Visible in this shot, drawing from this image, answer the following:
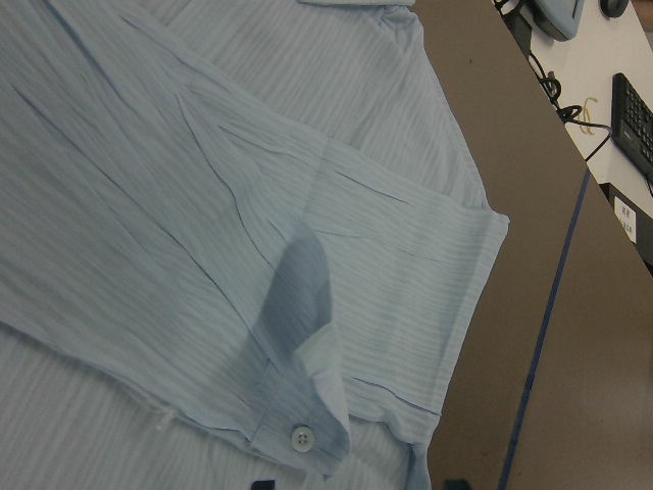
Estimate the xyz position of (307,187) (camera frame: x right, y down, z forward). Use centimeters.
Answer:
(-1.1, -3.6, 27.9)

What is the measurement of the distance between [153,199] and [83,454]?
0.11 m

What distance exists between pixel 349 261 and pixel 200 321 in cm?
10.4

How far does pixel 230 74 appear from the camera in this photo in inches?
9.99

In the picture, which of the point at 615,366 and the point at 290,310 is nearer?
the point at 290,310

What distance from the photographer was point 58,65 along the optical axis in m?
0.20

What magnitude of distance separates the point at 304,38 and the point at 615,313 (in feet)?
1.58

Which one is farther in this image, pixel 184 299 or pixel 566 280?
pixel 566 280

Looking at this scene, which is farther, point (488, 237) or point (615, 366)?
point (615, 366)

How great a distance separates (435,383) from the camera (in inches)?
12.47

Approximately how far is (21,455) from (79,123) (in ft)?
0.44

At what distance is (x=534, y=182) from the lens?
455 mm

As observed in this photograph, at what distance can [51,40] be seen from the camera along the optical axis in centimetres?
19.9

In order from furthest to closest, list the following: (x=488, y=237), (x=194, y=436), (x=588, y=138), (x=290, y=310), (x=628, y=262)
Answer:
(x=588, y=138)
(x=628, y=262)
(x=488, y=237)
(x=290, y=310)
(x=194, y=436)

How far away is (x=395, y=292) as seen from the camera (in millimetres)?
315

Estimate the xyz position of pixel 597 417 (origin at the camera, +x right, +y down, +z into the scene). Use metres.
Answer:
(0.281, 0.176, 0.492)

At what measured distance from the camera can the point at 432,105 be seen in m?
0.36

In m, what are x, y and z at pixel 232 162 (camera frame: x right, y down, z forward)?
(-0.049, -0.044, 0.248)

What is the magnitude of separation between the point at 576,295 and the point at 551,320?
2.44 inches

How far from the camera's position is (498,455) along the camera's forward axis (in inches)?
14.82

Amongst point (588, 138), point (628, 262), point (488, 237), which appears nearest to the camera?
point (488, 237)

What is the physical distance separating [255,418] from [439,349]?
0.14 m

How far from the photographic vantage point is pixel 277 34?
0.28 meters
